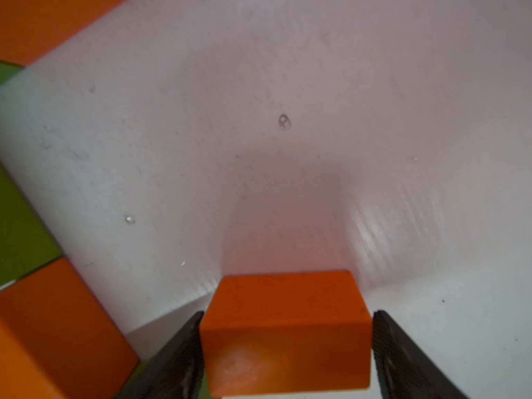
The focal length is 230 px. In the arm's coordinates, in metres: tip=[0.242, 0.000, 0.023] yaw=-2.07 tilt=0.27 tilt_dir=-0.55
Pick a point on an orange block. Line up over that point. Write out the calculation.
Orange block: pixel (284, 308)
Going straight down, the gripper lands at: (295, 324)
Offset right in the image ≈ -0.004 m
Offset up in the image ≈ 0.013 m
Image right, in the arm's axes = (cos(yaw), sin(yaw)) = (cos(-2.07), sin(-2.07)) = (-0.479, -0.878)
Image up, in the arm's axes = (-sin(yaw), cos(yaw)) = (0.878, -0.479)
Move = offset right * image right + offset up * image up = -0.004 * (-0.479, -0.878) + 0.013 * (0.878, -0.479) = (0.013, -0.003) m
New position = tip + move = (0.242, 0.000) + (0.013, -0.003) = (0.255, -0.003) m
Distance to move = sqrt(0.013^2 + (-0.003)^2) = 0.013 m
Lined up to begin with (within 0.02 m)? 0.013 < 0.02, so yes
